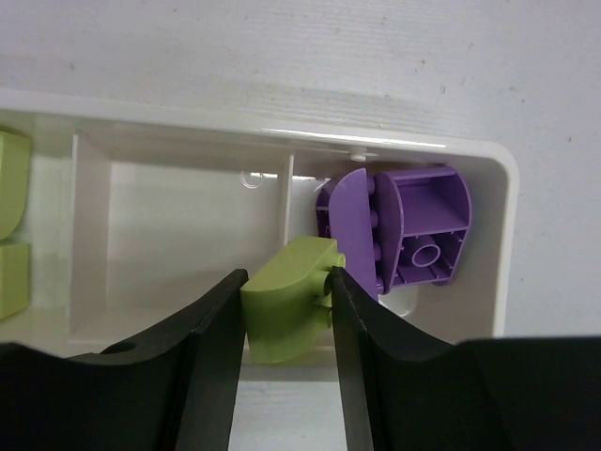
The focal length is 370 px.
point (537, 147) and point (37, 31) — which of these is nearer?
point (37, 31)

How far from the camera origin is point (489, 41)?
0.687 ft

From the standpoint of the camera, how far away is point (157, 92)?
0.186 metres

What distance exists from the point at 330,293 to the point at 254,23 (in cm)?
14.4

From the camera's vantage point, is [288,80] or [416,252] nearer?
[416,252]

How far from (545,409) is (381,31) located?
0.690 ft

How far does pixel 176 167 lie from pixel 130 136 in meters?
0.036

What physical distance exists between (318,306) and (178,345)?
71 millimetres

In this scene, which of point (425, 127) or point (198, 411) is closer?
point (198, 411)

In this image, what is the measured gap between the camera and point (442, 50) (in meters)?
0.206

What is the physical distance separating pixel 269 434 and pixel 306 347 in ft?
0.327

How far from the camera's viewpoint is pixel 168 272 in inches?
7.42

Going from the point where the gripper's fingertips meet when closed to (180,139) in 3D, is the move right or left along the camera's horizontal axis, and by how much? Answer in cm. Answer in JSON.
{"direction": "left", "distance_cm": 4.4}

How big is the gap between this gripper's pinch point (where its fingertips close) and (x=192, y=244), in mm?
65

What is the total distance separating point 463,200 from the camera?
0.154m

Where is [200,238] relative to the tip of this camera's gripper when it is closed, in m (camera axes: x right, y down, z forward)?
(-0.047, -0.014, 0.040)

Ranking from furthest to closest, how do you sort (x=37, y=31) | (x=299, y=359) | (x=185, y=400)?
(x=37, y=31) > (x=299, y=359) > (x=185, y=400)

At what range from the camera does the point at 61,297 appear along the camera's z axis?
18.2cm

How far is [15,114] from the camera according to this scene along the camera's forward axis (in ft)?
0.423

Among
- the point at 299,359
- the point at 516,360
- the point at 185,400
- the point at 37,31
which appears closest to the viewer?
the point at 516,360

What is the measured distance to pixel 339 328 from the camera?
0.112 metres

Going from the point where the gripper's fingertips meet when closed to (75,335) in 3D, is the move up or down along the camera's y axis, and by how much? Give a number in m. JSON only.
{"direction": "down", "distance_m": 0.025}

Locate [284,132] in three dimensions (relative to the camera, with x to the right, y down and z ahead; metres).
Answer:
(-0.007, -0.034, 0.134)

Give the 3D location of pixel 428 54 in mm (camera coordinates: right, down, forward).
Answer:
(70, -96, 205)

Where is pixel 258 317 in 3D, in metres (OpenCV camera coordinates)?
(-0.015, 0.030, 0.126)

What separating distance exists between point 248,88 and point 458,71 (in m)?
0.118

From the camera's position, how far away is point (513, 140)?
8.46 inches
